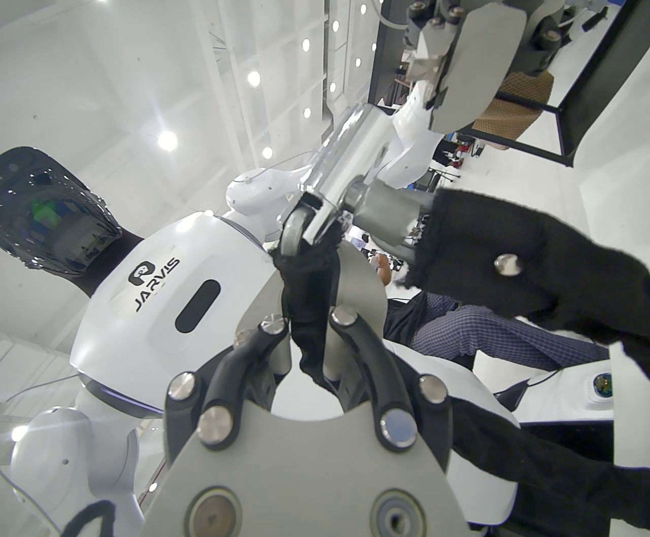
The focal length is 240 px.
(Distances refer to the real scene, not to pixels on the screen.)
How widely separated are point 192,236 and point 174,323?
0.118 meters

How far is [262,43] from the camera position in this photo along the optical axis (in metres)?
4.090

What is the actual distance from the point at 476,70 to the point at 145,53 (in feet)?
14.077

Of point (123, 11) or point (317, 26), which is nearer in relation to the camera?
point (123, 11)

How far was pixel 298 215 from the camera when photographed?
3.39 inches

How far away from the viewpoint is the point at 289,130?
225.72 inches

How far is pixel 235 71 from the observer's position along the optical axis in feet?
12.765

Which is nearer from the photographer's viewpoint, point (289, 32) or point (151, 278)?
point (151, 278)

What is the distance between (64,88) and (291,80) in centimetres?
407.2

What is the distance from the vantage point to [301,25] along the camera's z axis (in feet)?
14.991

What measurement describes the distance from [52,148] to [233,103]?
104.79 inches

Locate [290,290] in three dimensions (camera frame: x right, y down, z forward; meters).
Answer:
(-0.010, 0.012, 0.102)

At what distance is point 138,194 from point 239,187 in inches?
153.53

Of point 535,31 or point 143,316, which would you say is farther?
point 143,316

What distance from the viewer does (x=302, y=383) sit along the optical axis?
0.300m

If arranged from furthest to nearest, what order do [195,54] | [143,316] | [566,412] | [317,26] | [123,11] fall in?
[317,26] > [195,54] > [123,11] > [566,412] > [143,316]

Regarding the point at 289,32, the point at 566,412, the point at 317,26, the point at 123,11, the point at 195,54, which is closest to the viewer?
the point at 566,412

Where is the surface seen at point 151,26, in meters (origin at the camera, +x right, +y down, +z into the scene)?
(-1.960, -2.882, 2.721)

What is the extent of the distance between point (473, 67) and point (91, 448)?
496 millimetres

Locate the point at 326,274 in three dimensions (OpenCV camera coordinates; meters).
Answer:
(0.005, 0.005, 0.099)

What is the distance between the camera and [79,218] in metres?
0.372

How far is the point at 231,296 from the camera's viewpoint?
313 mm

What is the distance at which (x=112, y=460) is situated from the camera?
29.5 cm
